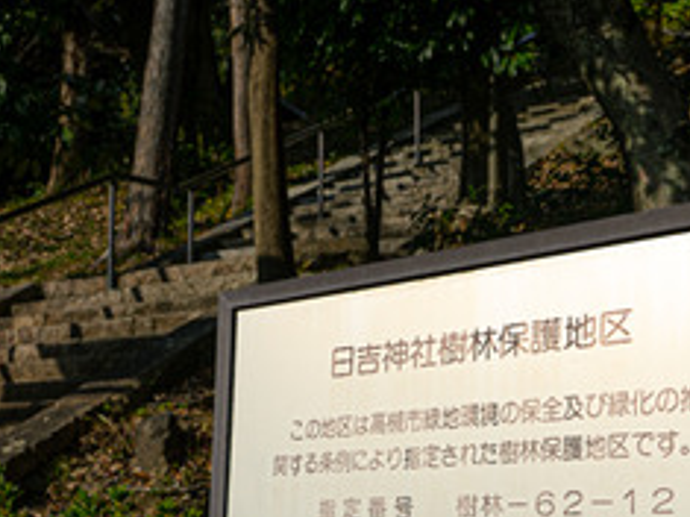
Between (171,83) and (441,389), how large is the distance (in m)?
14.4

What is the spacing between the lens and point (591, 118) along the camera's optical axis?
20374 millimetres

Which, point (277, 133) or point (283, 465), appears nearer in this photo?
point (283, 465)

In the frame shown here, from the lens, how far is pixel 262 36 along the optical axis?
38.6 feet

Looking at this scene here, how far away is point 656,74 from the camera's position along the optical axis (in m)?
8.40

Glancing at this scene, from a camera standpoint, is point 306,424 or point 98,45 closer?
point 306,424

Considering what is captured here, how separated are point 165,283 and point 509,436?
31.0ft

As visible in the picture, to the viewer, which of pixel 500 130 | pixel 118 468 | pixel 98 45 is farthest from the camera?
pixel 98 45

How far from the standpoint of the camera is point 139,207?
16.0m

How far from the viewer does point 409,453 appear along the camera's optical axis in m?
2.67

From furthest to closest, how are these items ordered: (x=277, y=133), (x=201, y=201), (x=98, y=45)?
(x=98, y=45), (x=201, y=201), (x=277, y=133)

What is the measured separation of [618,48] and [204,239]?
629 centimetres

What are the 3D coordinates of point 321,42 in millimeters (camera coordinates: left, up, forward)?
(213, 1854, 12730)

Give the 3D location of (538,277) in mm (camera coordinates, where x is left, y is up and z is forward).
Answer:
(-332, -34, 2584)

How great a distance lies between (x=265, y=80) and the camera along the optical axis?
38.6 ft

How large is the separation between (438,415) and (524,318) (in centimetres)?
23

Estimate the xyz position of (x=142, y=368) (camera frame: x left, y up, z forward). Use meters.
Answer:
(1.30, -0.70, 9.26)

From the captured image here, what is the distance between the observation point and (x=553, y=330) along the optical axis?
253 cm

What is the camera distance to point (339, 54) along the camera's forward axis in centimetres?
1280

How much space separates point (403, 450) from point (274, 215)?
8382 millimetres

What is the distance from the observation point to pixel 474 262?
268cm

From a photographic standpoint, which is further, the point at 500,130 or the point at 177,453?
the point at 500,130

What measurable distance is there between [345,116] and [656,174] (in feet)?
20.9
